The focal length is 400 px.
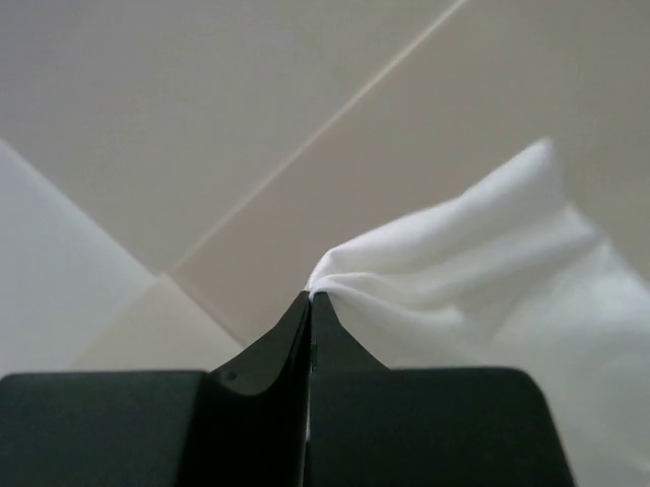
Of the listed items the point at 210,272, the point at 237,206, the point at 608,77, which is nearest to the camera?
the point at 608,77

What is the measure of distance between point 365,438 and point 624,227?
669mm

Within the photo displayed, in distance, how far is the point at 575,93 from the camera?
0.478 m

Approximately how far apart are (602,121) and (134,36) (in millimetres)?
616

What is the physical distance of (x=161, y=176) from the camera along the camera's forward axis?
627 millimetres

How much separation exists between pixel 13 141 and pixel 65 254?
0.630 feet

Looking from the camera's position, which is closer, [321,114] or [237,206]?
[321,114]

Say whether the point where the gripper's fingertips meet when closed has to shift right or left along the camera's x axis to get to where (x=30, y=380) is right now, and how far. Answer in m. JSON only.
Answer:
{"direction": "left", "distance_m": 0.021}

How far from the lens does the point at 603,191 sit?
535 mm

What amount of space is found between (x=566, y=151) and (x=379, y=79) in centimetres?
26.5

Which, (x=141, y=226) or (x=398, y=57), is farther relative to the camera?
(x=141, y=226)

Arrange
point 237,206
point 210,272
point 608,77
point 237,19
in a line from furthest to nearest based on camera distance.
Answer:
point 210,272 > point 237,206 > point 237,19 > point 608,77

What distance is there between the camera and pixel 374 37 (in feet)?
1.686

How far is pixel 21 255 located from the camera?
2.161ft

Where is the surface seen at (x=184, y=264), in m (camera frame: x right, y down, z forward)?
(-0.264, 0.032, 0.738)

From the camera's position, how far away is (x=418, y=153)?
1.900ft

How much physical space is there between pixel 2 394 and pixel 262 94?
22.61 inches

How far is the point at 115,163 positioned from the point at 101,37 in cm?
18.0

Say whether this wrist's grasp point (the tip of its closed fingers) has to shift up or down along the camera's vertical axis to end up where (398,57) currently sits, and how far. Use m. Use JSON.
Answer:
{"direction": "up", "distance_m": 0.269}

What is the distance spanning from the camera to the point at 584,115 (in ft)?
1.600

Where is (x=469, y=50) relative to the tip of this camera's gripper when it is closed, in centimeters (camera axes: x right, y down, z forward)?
(18.1, -26.1, 33.7)

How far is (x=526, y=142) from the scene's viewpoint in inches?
20.76

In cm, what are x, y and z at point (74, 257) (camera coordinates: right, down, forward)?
(-43.2, 1.7, 67.7)

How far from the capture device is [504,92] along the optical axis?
0.500m

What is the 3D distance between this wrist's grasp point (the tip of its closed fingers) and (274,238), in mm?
548

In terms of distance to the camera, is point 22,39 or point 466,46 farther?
point 22,39

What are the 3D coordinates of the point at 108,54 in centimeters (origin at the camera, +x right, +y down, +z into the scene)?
(-30.4, -26.8, 54.9)
